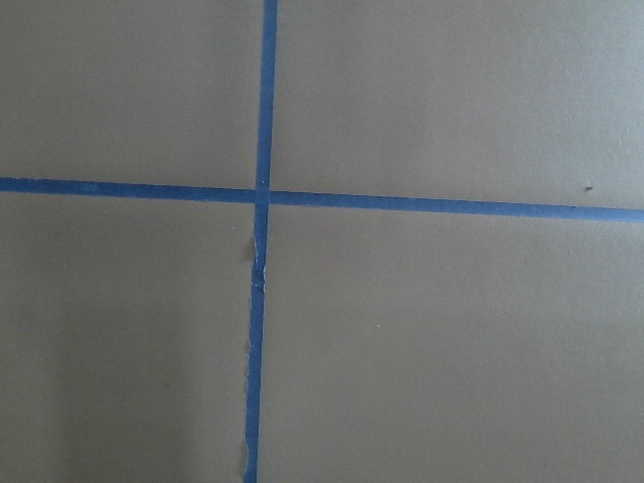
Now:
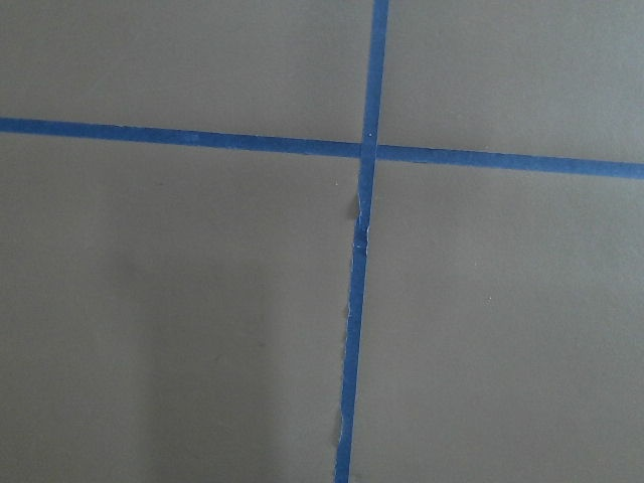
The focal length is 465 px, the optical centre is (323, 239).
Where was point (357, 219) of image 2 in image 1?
[254, 260]
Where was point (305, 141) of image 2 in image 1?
[202, 189]
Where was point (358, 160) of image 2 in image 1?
[253, 205]
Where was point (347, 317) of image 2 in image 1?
[248, 352]
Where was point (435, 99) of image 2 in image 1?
[320, 149]
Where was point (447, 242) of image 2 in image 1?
[337, 277]
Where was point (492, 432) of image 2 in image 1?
[386, 449]
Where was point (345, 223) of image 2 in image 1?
[243, 264]
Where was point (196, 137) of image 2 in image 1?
[95, 187]
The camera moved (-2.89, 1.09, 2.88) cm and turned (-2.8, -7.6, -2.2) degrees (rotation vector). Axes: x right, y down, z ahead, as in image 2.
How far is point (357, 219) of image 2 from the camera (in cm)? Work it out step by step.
Same point in image 1: (254, 260)
Lens distortion: small
With the camera's turn undone = (254, 260) rotated by (2.8, 7.6, 2.2) degrees = (316, 236)
Disparity in x = 316 - 357 = -41 px
Pixels from centre = 316 - 323 = -7 px
Depth = (focal length * move right - pixels from centre * move ahead) / disparity = (465 * (-2.89) - (-7) * 2.88) / (-41) = (-1343.85 - (-20.16)) / (-41) = -1323.69 / (-41) = 32.3 cm
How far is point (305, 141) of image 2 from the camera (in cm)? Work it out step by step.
Same point in image 1: (202, 189)
Lens distortion: small
With the camera's turn undone = (202, 189) rotated by (2.8, 7.6, 2.2) degrees = (268, 164)
Disparity in x = 268 - 305 = -37 px
Pixels from centre = 268 - 323 = -55 px
Depth = (focal length * move right - pixels from centre * move ahead) / disparity = (465 * (-2.89) - (-55) * 2.88) / (-37) = (-1343.85 - (-158.4)) / (-37) = -1185.45 / (-37) = 32.0 cm
